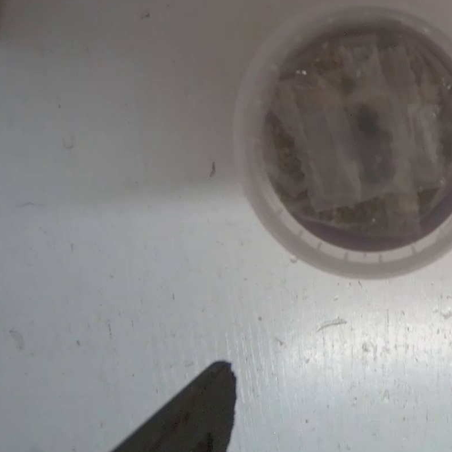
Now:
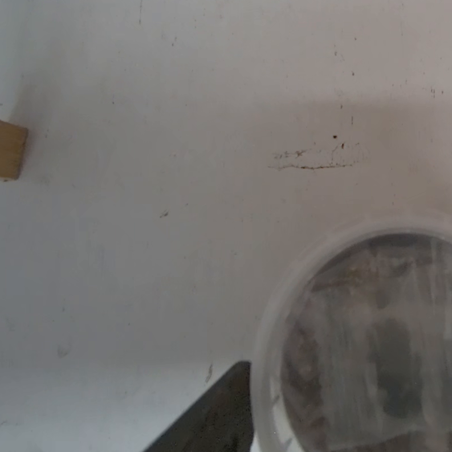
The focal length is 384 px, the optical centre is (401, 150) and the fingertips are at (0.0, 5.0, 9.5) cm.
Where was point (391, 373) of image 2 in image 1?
[364, 148]
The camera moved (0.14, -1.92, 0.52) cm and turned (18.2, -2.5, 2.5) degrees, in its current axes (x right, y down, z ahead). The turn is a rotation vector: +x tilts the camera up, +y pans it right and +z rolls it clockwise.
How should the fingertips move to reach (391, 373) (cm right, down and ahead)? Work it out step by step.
Match in image 1: (364, 148)
Lens distortion: small, but non-square pixels can throw off triangulation
Depth: about 9.8 cm
Right of the camera: about -0.3 cm
Down from the camera: about 5.3 cm
Offset = (right, down, depth) - fingertips = (-0.3, 5.3, 9.8) - (0.0, 5.0, 9.5) = (-0.3, 0.3, 0.3) cm
Between the fingers? yes
